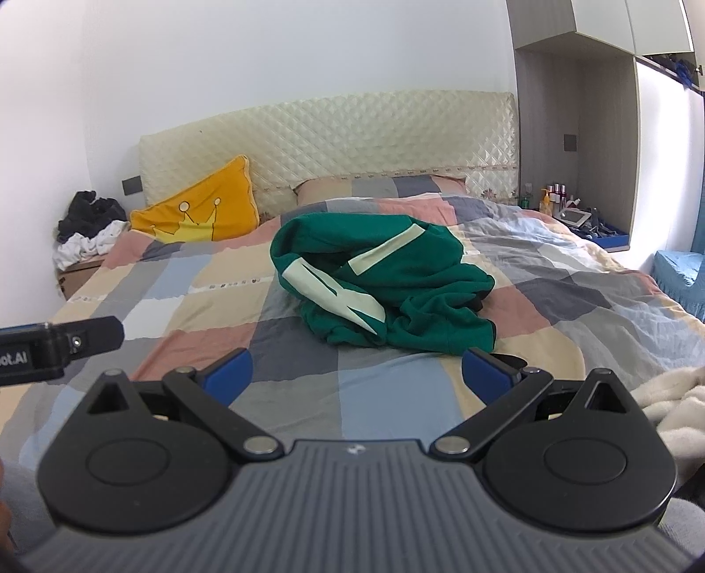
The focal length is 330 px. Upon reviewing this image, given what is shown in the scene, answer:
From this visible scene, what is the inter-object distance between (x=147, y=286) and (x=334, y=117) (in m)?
0.973

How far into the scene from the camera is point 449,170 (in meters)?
1.339

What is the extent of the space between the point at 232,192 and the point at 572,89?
171.8 centimetres

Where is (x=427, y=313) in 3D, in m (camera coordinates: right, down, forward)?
(0.106, 0.064, 0.494)

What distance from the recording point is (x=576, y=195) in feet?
4.733

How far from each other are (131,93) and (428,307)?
1758mm

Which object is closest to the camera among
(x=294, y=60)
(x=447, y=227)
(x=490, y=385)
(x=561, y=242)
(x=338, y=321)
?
(x=490, y=385)

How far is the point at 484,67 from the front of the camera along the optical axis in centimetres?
124.3

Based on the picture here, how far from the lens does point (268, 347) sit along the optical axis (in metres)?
0.551

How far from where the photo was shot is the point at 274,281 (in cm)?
79.7

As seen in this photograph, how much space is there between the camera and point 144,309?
0.724 metres

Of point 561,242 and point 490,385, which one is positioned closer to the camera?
point 490,385

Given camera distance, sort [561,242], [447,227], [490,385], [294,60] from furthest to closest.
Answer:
1. [294,60]
2. [447,227]
3. [561,242]
4. [490,385]

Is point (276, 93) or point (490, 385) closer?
point (490, 385)

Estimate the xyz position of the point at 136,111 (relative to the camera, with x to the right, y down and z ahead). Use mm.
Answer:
(-1142, -825, 1245)

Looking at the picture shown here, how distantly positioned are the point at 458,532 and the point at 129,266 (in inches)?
50.22

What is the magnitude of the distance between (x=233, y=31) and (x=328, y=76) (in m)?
0.529

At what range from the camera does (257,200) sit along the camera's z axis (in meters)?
1.348

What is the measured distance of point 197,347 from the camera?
564mm

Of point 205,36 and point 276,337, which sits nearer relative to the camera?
point 276,337

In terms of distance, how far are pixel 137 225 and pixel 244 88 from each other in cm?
78.9

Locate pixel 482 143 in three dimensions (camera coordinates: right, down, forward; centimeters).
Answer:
(55.3, -57.2, 130.7)

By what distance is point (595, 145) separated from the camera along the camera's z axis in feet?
3.981
